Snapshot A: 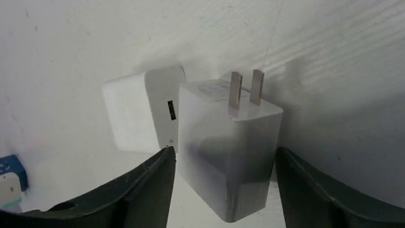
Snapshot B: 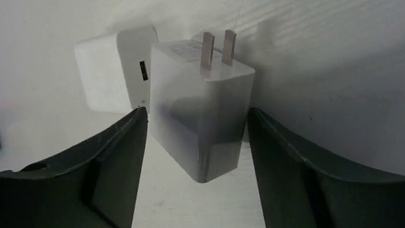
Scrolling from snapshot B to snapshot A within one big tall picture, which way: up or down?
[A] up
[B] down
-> [A] up
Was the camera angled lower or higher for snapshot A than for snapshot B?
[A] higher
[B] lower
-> [A] higher
